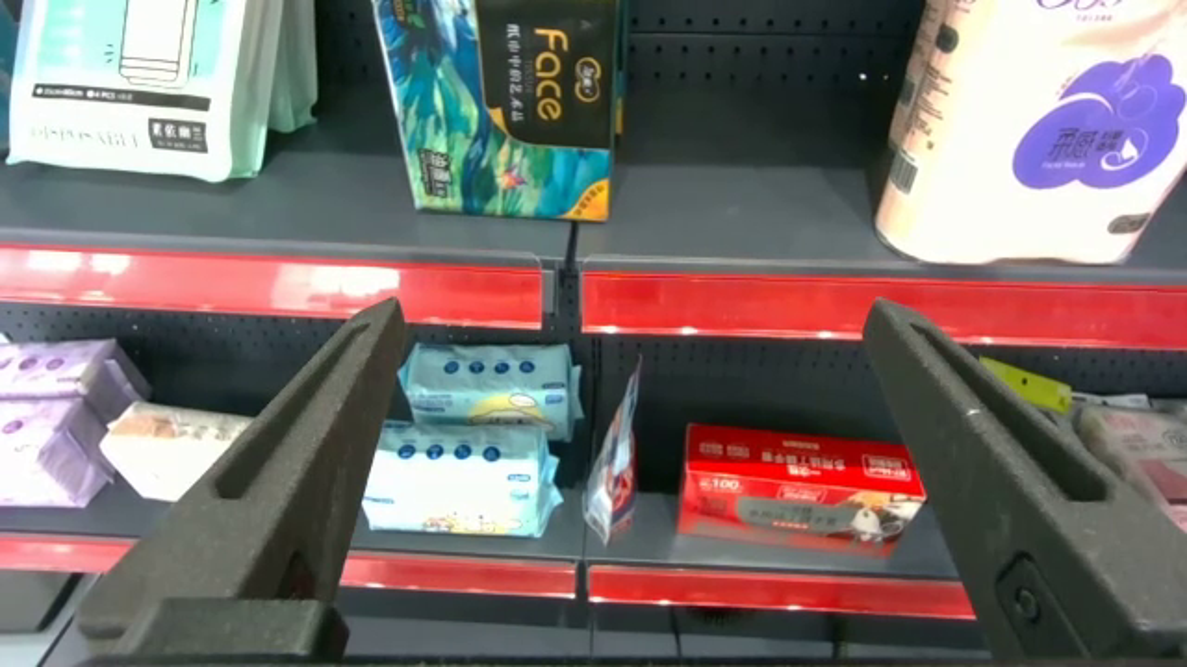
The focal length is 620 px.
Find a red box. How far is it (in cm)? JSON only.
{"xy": [807, 491], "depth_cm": 62.5}
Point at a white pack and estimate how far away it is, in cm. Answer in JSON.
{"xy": [1041, 130], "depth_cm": 33.3}
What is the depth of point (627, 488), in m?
0.637
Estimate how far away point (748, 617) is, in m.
0.860
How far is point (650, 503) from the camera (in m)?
0.735
